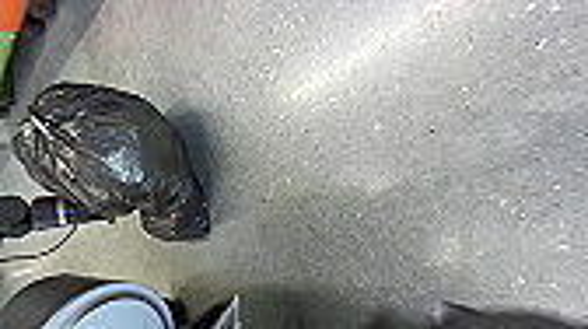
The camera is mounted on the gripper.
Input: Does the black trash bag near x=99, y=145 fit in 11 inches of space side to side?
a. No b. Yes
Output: b.
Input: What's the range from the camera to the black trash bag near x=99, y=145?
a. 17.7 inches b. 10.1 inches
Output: a.
